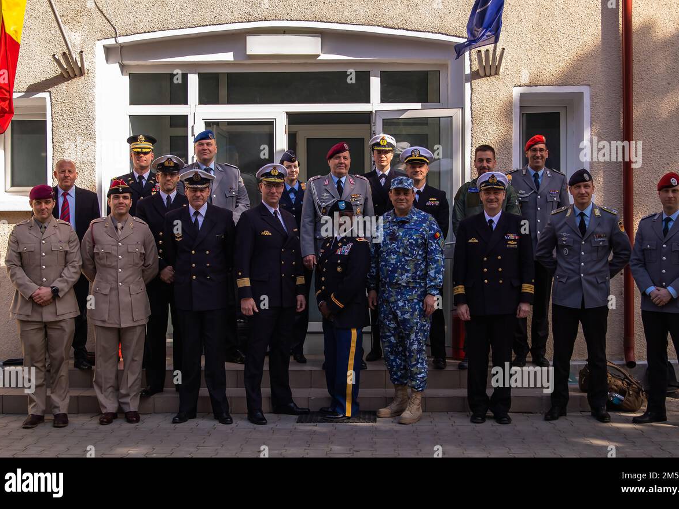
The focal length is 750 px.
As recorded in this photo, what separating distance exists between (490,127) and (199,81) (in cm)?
359

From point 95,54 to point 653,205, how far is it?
22.0ft

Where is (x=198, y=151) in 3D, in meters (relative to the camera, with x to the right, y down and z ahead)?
(-1.48, -1.08, 7.88)

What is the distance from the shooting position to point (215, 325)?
272 inches

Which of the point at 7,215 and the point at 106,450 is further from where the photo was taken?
the point at 7,215

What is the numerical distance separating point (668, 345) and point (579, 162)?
229 centimetres

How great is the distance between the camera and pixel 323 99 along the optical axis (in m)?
9.22

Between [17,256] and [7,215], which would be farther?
[7,215]

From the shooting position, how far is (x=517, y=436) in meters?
6.33

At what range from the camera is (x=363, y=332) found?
897 centimetres

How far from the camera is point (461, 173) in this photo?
8.72 meters

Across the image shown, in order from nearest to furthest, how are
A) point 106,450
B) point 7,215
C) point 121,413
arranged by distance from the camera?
point 106,450 → point 121,413 → point 7,215

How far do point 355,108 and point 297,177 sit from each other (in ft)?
3.62

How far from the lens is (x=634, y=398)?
723cm

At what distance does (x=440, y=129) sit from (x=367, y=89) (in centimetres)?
109

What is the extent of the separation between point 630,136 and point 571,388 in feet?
9.75

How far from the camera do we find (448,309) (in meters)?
8.47

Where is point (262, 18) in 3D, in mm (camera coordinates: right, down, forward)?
(-907, -2781, 8837)

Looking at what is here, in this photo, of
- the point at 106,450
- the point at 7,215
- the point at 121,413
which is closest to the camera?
the point at 106,450

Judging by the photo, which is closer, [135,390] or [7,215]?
[135,390]

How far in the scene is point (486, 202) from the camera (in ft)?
22.6

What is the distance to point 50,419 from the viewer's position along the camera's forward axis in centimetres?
720

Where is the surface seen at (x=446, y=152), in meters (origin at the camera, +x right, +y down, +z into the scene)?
(1.26, -1.19, 8.77)
